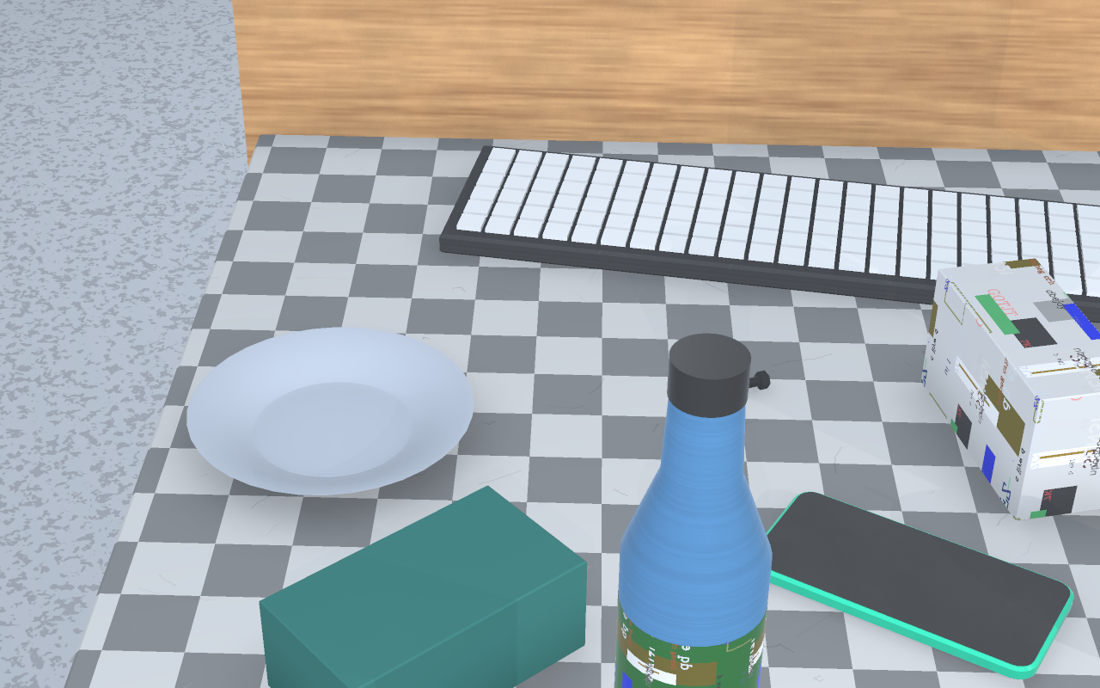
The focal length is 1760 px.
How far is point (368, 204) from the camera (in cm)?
120.3
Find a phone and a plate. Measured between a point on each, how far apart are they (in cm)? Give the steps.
Phone: at (918, 584), depth ≈ 87.4 cm
Plate: at (330, 411), depth ≈ 99.7 cm
Difference across the image ≈ 31.7 cm
Depth difference = 99.7 - 87.4 = 12.3 cm
Distance = sqrt(difference across the image^2 + depth difference^2) = sqrt(31.7^2 + 12.3^2) = 34.0 cm
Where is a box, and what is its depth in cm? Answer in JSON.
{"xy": [433, 606], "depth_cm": 79.0}
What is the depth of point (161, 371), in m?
2.272
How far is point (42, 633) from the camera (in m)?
1.868
